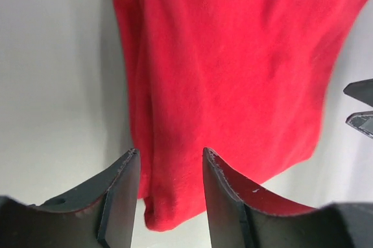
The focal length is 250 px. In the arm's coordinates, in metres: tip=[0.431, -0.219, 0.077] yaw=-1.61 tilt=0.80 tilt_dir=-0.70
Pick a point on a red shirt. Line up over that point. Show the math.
Red shirt: pixel (230, 63)
Going straight down, the gripper lands at: (141, 136)
Offset right in the picture ≈ 0.074 m
Offset up in the picture ≈ 0.049 m
Picture right, in the arm's axes = (cos(yaw), sin(yaw)) = (cos(-1.61), sin(-1.61)) = (-0.039, -0.999)
Picture up, in the arm's axes = (-sin(yaw), cos(yaw)) = (0.999, -0.039)
Move = offset right × picture right + offset up × picture up = 0.074 × (-0.039, -0.999) + 0.049 × (0.999, -0.039) = (0.046, -0.076) m
Goal = tip + move = (0.431, -0.219) + (0.046, -0.076) = (0.477, -0.295) m
Length of the move = √(0.046² + (-0.076)²) = 0.089 m
Already lined up (within 0.02 m)? 0.089 ≥ 0.02, so no
